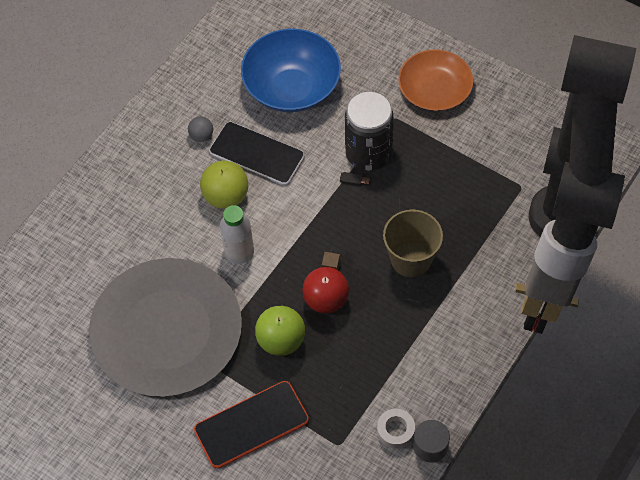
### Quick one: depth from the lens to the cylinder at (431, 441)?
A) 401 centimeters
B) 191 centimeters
B

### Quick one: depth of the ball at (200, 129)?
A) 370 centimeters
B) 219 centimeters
B

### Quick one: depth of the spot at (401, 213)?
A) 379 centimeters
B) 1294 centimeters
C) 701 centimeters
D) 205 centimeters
D

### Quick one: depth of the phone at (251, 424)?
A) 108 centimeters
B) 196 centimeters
B

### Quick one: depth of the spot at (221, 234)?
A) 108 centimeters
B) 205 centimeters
B

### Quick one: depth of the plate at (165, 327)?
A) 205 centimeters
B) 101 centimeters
A

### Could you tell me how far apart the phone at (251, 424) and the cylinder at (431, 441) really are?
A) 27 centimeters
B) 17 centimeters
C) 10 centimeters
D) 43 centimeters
A

